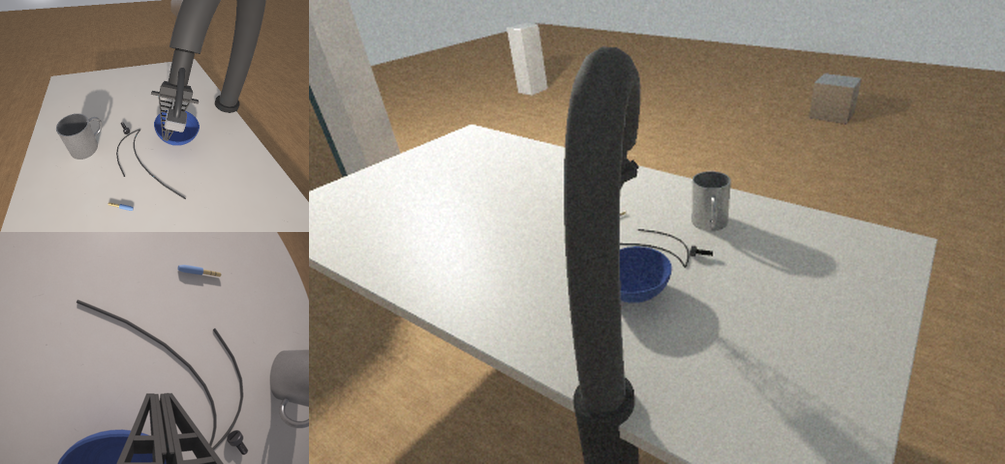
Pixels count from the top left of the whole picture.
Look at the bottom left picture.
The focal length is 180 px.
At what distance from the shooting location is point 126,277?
0.202m

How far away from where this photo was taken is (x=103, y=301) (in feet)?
0.642

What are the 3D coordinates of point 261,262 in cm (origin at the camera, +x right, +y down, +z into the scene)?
(19.4, -15.0, 25.2)

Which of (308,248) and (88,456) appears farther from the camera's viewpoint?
(308,248)

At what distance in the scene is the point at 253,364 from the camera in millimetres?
237

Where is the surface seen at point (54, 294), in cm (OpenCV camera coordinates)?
(-12.0, -6.6, 18.3)

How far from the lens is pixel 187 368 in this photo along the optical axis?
214 millimetres

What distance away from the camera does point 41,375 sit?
17.7cm

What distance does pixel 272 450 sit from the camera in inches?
9.79

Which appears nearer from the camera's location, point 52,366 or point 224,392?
point 52,366

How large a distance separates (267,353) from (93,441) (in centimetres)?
27.3

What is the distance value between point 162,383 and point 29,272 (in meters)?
0.223

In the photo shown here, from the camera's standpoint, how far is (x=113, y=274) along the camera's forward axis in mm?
199

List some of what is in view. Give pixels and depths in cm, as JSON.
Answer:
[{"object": "plug", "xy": [197, 270], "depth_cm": 21.2}, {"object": "mug", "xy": [307, 381], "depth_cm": 17.1}, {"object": "bolt", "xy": [236, 441], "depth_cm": 20.4}]

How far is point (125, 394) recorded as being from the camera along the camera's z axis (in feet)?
0.649

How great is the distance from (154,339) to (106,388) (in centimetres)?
7.9

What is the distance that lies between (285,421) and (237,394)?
0.090m

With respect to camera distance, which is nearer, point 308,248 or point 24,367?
point 24,367
